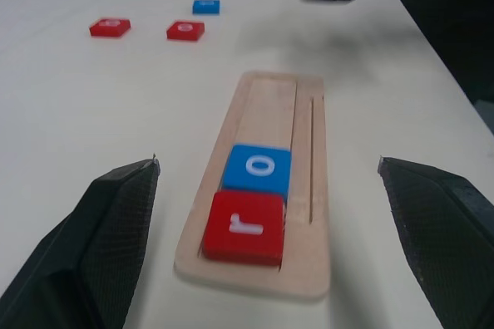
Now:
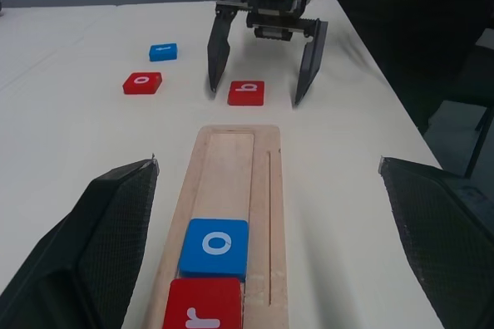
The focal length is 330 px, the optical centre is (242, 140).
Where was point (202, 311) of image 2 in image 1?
[246, 218]
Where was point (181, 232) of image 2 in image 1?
[224, 155]
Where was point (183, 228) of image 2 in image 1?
[226, 152]
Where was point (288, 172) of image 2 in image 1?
[329, 119]
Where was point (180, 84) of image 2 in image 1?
[223, 36]
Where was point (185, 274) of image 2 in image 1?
[228, 188]
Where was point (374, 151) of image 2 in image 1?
[418, 111]
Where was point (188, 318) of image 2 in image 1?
[232, 223]
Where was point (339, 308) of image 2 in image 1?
[378, 238]
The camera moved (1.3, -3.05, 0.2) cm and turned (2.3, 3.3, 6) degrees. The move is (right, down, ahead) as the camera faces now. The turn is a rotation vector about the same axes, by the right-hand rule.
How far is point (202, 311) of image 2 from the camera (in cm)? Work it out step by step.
Same point in image 1: (246, 218)
Lens distortion: small
With the camera's turn undone = (246, 218) rotated by (-2.3, -3.3, -6) degrees = (236, 232)
Shift in y = 232 − 311 = -79 px
Pixels from centre = 232 − 140 = 92 px
Depth = (focal length × move down − pixels from centre × move ahead) ÷ shift = (330 × (-3.05) − 92 × 0.2) ÷ (-79) = (-1006.5 − 18.4) ÷ (-79) = -1024.9 ÷ (-79) = 13.0 cm
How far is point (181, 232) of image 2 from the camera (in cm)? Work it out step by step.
Same point in image 1: (224, 155)
Lens distortion: small
With the camera's turn undone = (224, 155) rotated by (-2.3, -3.3, -6) degrees = (207, 171)
Shift in y = 171 − 232 = -61 px
Pixels from centre = 171 − 140 = 31 px
Depth = (focal length × move down − pixels from centre × move ahead) ÷ shift = (330 × (-3.05) − 31 × 0.2) ÷ (-61) = (-1006.5 − 6.2) ÷ (-61) = -1012.7 ÷ (-61) = 16.6 cm
